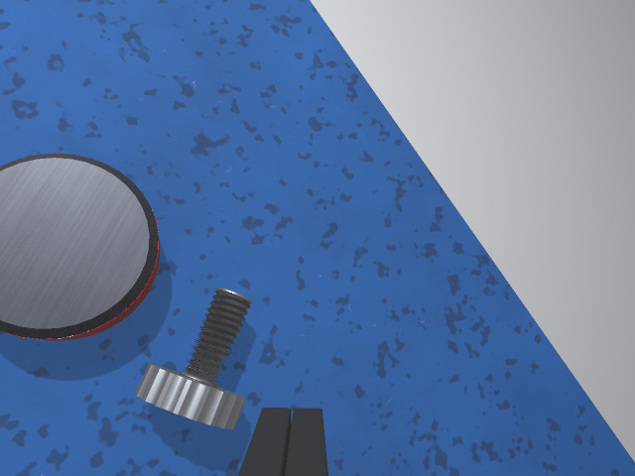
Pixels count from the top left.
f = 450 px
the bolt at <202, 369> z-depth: 20.7 cm.
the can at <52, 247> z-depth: 19.6 cm.
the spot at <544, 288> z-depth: 148.9 cm.
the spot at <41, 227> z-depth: 19.7 cm.
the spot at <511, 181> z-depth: 155.5 cm.
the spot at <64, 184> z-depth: 20.4 cm.
